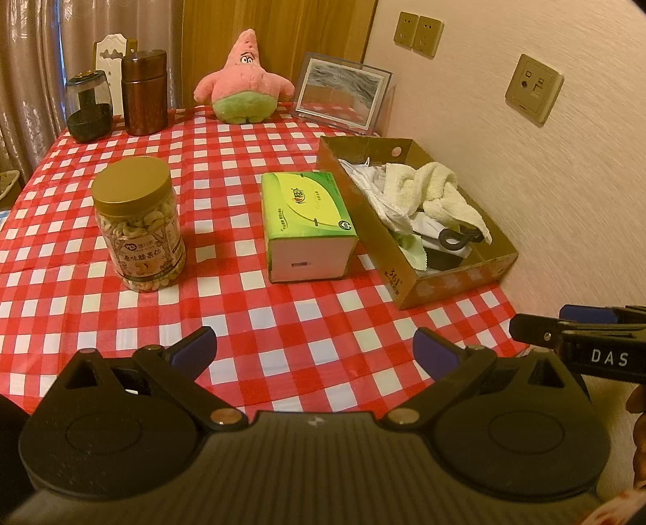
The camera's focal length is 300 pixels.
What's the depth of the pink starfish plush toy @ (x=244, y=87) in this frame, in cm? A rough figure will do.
About 57 cm.
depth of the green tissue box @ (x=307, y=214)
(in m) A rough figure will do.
About 0.34 m.
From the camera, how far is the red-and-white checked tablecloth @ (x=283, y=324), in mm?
About 337 mm.
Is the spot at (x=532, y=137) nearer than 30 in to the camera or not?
Yes.
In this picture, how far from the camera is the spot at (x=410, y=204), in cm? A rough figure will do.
About 43 cm.
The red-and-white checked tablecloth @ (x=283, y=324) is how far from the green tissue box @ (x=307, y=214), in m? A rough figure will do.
About 0.13 m.
